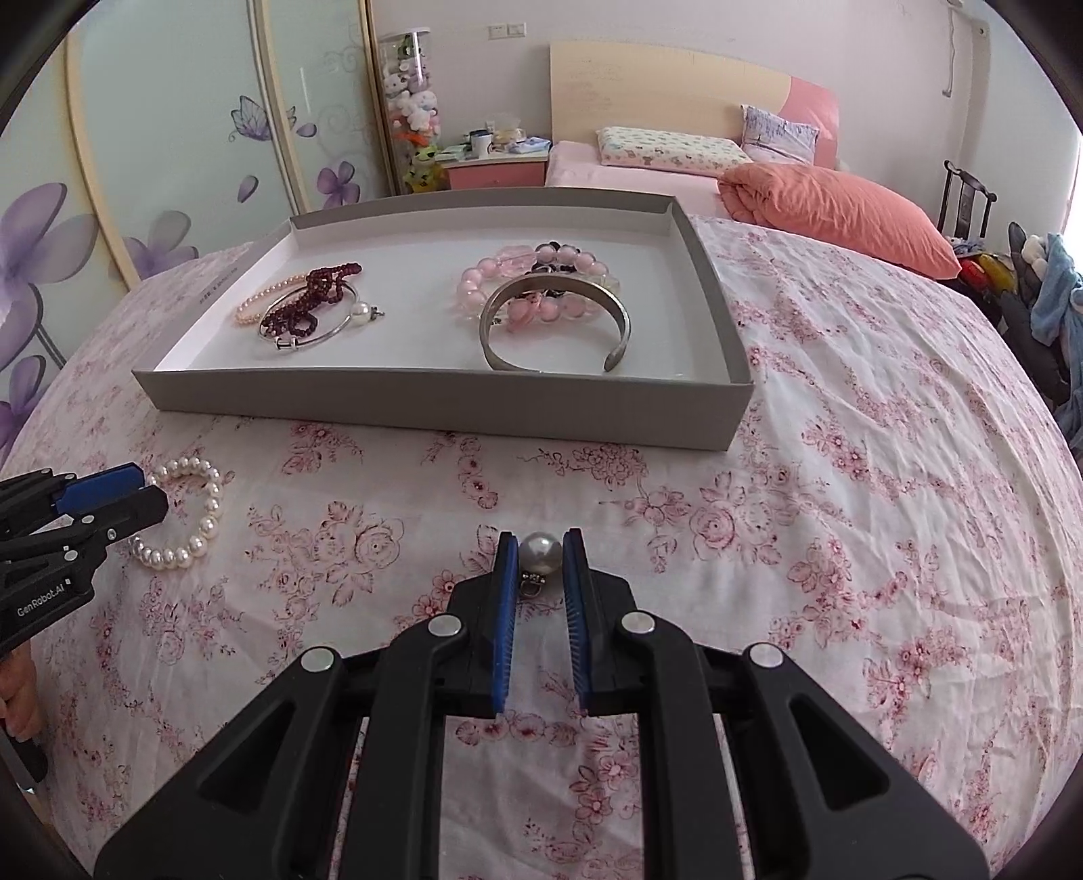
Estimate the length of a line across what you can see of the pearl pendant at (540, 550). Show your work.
True span ≈ 1.3 cm
Edges: (540, 532), (540, 575)
Span in pixels = 575 − 532 = 43 px
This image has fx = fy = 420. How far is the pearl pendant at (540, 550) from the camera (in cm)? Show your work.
Distance from the camera = focal length × true span ÷ span in pixels = 420 × 1.3 ÷ 43 = 12.7 cm
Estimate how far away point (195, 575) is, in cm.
12.0
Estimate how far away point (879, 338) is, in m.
0.201
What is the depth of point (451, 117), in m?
1.610
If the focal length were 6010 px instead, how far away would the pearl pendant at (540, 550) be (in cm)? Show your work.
Distance from the camera = focal length × true span ÷ span in pixels = 6010 × 1.3 ÷ 43 = 181.7 cm
